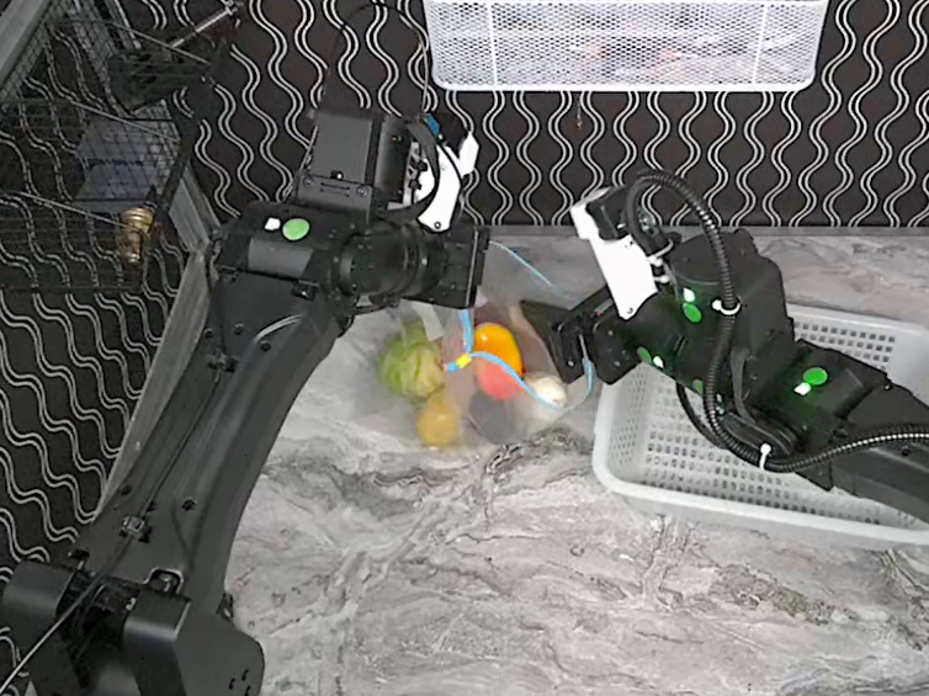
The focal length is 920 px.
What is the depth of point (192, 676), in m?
0.441
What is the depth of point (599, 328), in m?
0.676
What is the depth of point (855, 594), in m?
0.919
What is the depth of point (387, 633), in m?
0.893
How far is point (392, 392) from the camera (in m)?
1.016
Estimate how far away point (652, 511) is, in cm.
96.8
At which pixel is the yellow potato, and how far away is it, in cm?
(445, 416), 96.6 cm
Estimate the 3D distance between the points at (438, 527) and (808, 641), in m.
0.389
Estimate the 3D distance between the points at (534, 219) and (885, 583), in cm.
51.7
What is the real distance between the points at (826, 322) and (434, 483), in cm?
46.3
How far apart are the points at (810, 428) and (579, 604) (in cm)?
42.8
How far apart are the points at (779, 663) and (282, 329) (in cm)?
59.8
